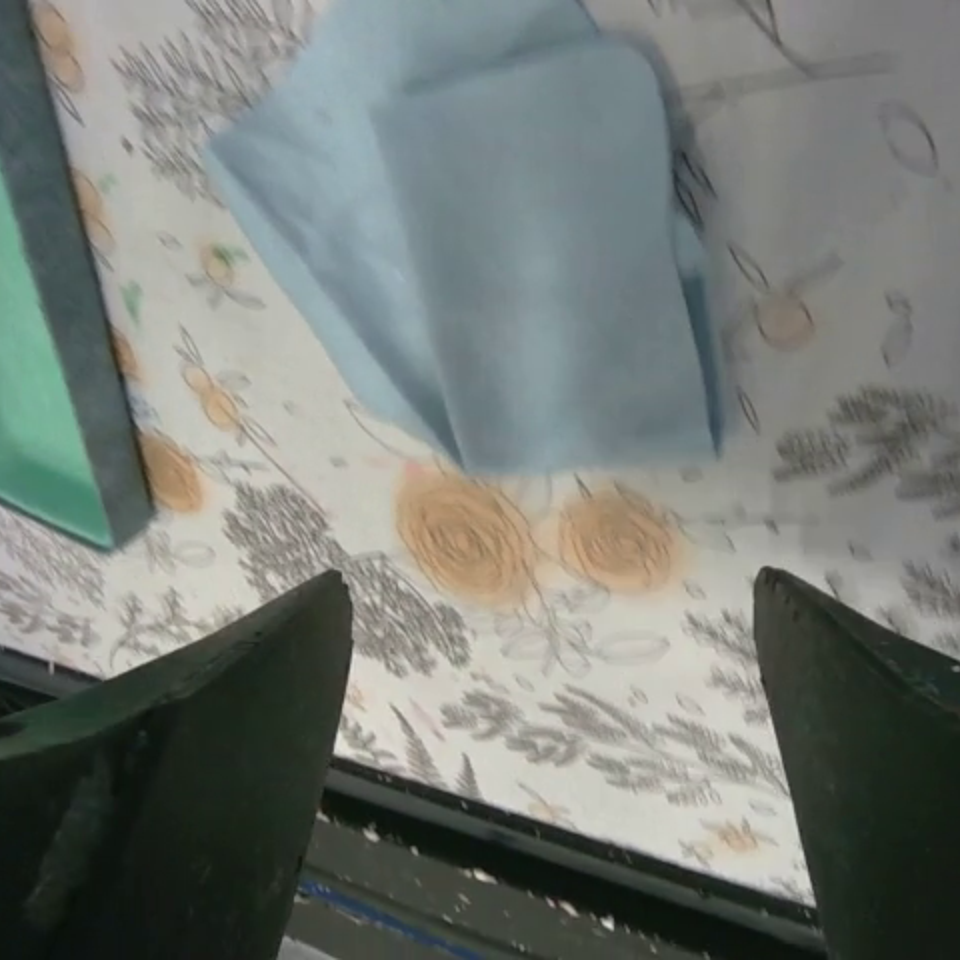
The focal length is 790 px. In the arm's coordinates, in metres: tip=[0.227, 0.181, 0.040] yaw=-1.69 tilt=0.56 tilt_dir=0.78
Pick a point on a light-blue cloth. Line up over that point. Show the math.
Light-blue cloth: pixel (451, 181)
Spot straight below the gripper: (612, 510)
Gap right in the image ≈ -0.034 m
Gap up in the image ≈ 0.067 m
Image right, in the arm's axes = (cos(yaw), sin(yaw)) = (cos(-1.69), sin(-1.69)) = (-0.119, -0.993)
Image up, in the arm's axes = (-sin(yaw), cos(yaw)) = (0.993, -0.119)
Move = gap right * image right + gap up * image up = -0.034 * (-0.119, -0.993) + 0.067 * (0.993, -0.119) = (0.071, 0.026) m
Goal = tip + move = (0.227, 0.181) + (0.071, 0.026) = (0.298, 0.207) m
Length of the move = sqrt(0.071^2 + 0.026^2) = 0.076 m
Lined up to begin with (within 0.02 m)? 0.076 >= 0.02, so no
